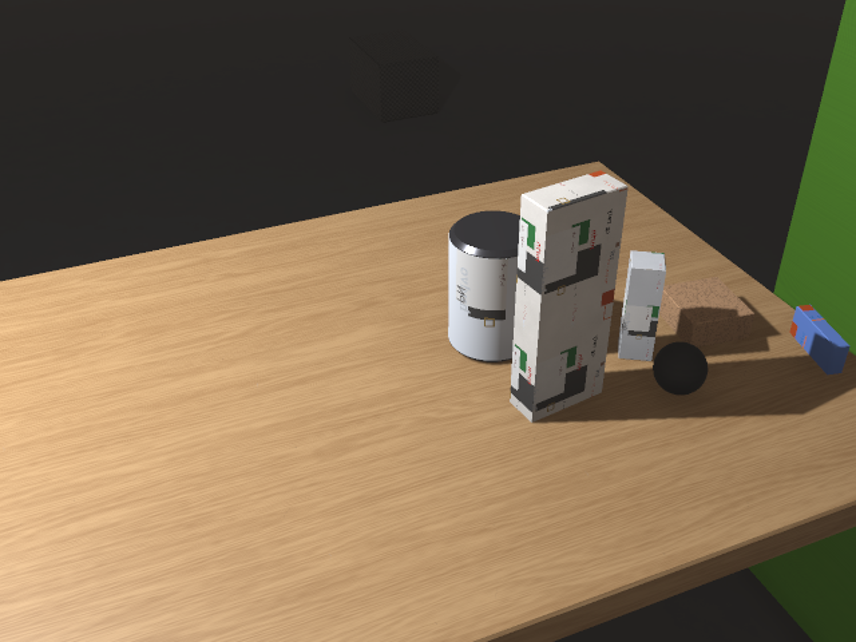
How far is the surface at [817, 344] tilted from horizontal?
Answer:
around 90 degrees
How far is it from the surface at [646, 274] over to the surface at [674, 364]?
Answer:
around 7.5 cm
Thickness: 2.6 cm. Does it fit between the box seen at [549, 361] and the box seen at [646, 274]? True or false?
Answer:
true
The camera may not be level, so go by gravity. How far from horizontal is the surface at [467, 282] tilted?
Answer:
around 90 degrees
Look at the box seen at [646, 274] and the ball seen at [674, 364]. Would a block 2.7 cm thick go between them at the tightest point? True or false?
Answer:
false
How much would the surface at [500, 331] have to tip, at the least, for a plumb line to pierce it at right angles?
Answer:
around 90 degrees
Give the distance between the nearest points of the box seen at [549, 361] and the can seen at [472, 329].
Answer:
around 4.2 cm
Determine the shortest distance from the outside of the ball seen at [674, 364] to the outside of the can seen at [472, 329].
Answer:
around 10.5 cm
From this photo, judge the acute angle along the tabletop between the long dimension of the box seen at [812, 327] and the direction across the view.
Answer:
around 79 degrees
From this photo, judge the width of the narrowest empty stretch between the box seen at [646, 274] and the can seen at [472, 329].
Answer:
around 7.4 cm
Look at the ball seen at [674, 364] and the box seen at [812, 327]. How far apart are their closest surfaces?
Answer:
around 10.8 cm
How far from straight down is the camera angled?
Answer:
around 55 degrees
